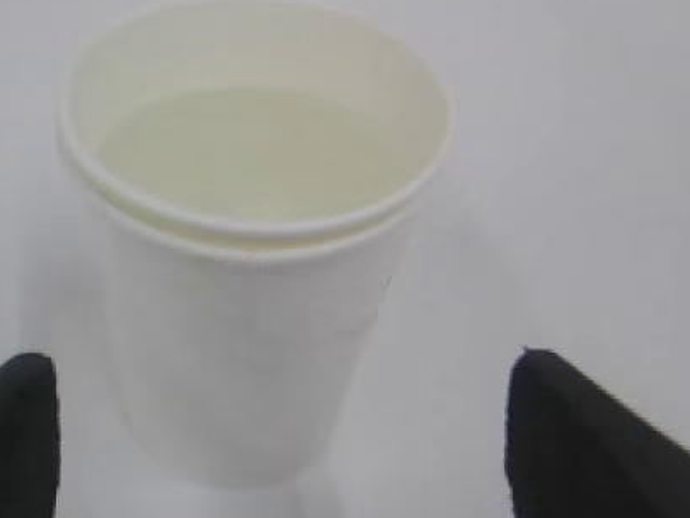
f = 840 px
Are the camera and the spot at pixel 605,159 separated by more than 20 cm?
Yes.
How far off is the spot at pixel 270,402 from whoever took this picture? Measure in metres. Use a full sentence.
Along the camera's viewing axis, the spot at pixel 270,402 is 0.201 m out.
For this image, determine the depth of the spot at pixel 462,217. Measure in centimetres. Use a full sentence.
The distance between the lens and the spot at pixel 462,217 is 26.6 cm.
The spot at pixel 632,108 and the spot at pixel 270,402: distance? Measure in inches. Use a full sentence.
As the crow flies, the spot at pixel 632,108 to the spot at pixel 270,402 is 7.8 in.
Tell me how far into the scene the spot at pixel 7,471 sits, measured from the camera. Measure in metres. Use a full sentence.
The depth of the spot at pixel 7,471 is 0.092 m.
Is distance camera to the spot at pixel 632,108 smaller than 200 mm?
No.
